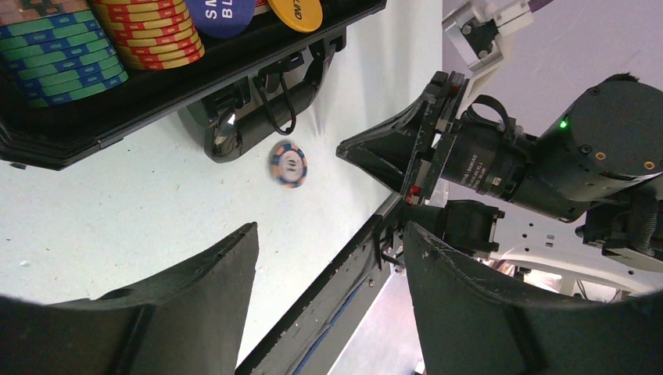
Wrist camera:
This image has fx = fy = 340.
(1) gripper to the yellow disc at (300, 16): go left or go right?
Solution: Left
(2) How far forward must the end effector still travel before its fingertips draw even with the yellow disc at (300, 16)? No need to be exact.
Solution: 6 in
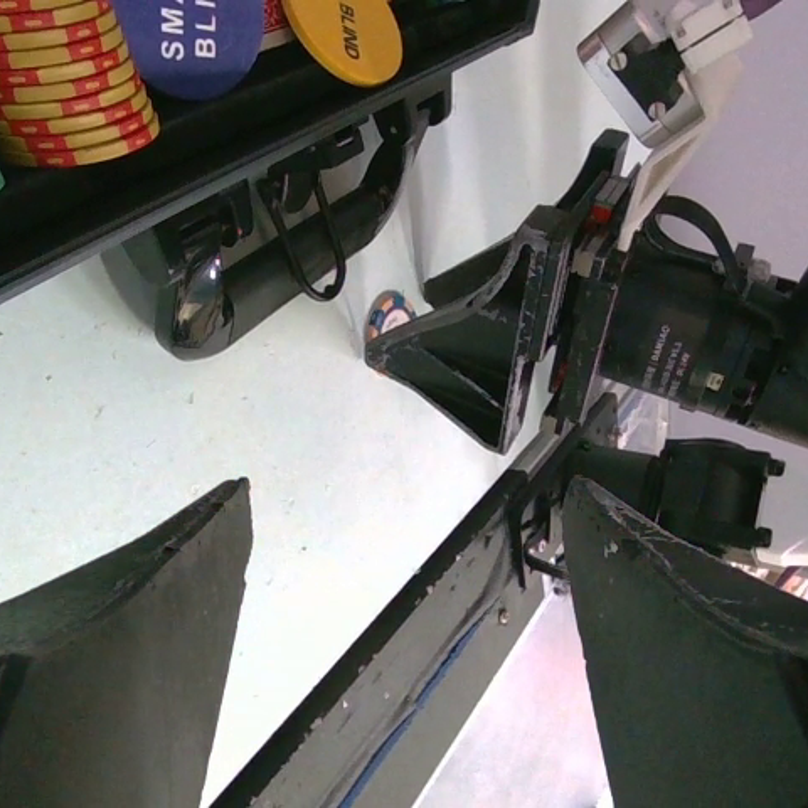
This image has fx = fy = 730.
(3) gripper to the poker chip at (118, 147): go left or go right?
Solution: Left
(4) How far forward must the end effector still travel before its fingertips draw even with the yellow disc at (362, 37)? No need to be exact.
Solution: 6 in
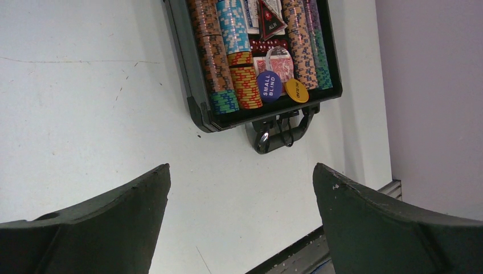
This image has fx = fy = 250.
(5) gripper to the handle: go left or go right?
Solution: Right
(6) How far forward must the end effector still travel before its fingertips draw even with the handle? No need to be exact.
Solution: 6 in
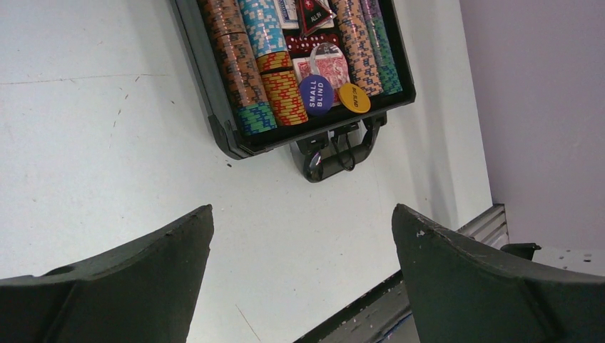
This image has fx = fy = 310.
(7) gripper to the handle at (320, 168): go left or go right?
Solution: Right
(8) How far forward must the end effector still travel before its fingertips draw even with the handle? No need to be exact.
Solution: 6 in
